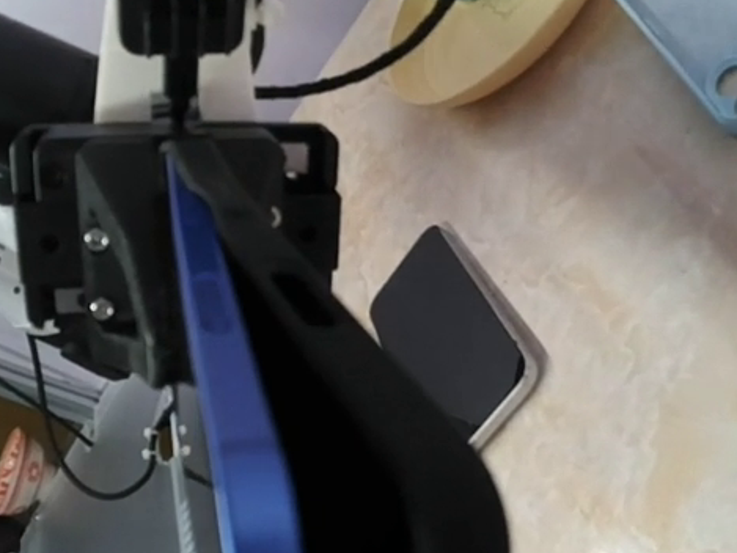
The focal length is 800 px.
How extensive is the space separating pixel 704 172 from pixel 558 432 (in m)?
0.13

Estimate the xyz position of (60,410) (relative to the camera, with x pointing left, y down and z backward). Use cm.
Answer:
(36.1, 15.6, -89.9)

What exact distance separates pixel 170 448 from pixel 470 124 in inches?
15.02

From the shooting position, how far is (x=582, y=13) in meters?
0.44

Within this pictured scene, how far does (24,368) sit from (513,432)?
2.245 ft

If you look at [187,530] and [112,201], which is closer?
[112,201]

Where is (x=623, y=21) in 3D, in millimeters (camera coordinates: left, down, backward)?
(-134, -136, -404)

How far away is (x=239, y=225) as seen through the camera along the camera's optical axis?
138mm

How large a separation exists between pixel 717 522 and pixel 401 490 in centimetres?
22.1

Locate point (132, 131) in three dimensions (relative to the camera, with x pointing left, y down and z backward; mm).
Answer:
(68, -42, -225)

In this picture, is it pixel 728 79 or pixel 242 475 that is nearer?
pixel 242 475

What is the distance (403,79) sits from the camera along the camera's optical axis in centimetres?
53.1

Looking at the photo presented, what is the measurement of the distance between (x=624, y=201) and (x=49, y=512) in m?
0.82

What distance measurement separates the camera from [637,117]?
0.37 m

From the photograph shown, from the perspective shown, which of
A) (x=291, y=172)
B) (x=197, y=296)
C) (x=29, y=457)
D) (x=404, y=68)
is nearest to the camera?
(x=197, y=296)

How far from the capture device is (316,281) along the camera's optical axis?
0.12 meters

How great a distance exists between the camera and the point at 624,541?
0.934 ft

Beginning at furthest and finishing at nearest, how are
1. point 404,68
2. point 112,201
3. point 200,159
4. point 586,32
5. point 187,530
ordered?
point 187,530 → point 404,68 → point 586,32 → point 112,201 → point 200,159

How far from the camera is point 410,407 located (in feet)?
0.30

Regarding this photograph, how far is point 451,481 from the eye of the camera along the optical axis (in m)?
0.08

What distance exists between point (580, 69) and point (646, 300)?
6.09 inches

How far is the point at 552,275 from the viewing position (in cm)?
37.7

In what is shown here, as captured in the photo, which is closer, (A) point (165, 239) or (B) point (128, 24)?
(A) point (165, 239)
